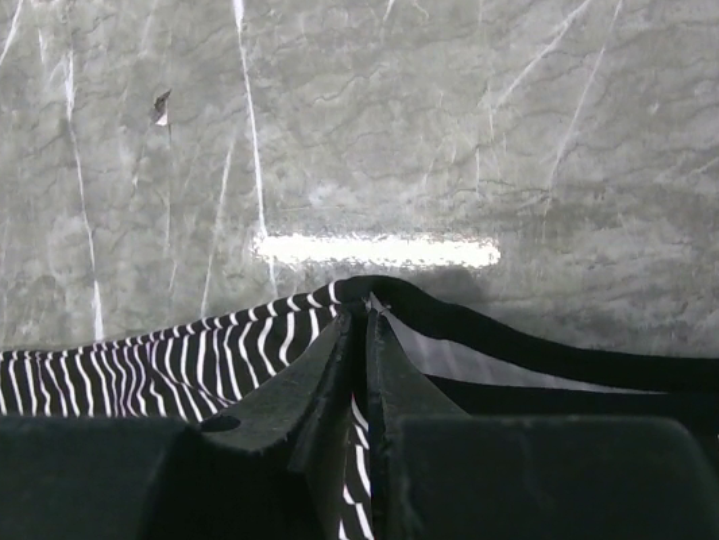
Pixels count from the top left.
Question: What's the distance between the surface at (464,95) and the surface at (24,176)? Answer in a sentence.
Answer: I'd say 0.223 m.

Question: The surface at (464,95): how much farther than the surface at (308,446)? Tell me briefly.
Answer: 0.093 m, approximately.

Question: what is distance between the surface at (76,34) and the surface at (308,446)
Tell me briefly.
Answer: About 0.250 m.

Question: Compare the depth of the surface at (653,61) and the surface at (24,176); which is closer to the camera? Answer in a sentence.
Answer: The closer one is the surface at (653,61).

Question: Which is the more distant of the surface at (712,392) and the surface at (12,321)? Tell me briefly.
Answer: The surface at (12,321), by depth.

